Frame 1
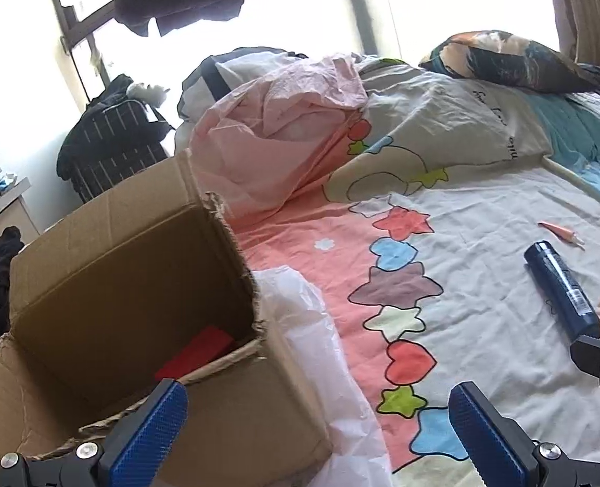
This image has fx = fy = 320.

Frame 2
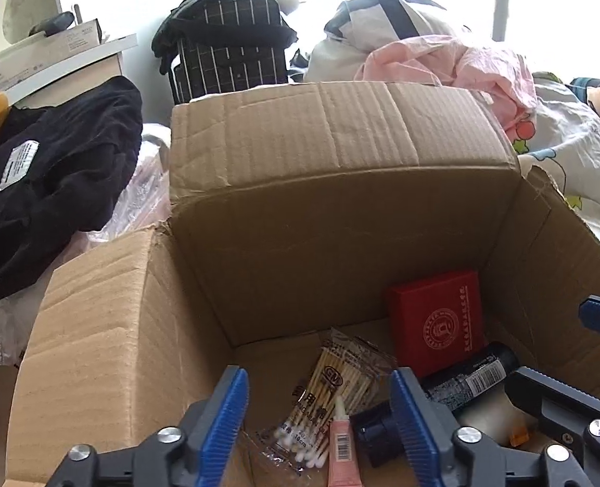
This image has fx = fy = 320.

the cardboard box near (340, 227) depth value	19.9 centimetres
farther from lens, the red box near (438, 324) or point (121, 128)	Point (121, 128)
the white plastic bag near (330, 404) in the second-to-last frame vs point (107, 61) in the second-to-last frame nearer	The white plastic bag near (330, 404) in the second-to-last frame
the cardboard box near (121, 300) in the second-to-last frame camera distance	24.9 centimetres
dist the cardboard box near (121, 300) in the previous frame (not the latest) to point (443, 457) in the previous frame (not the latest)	29.3 centimetres
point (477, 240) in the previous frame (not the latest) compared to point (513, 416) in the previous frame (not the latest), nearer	Point (513, 416) in the previous frame (not the latest)
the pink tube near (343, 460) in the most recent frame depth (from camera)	18.4 centimetres
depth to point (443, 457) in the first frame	17.8 centimetres
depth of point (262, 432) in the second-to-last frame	14.7 centimetres
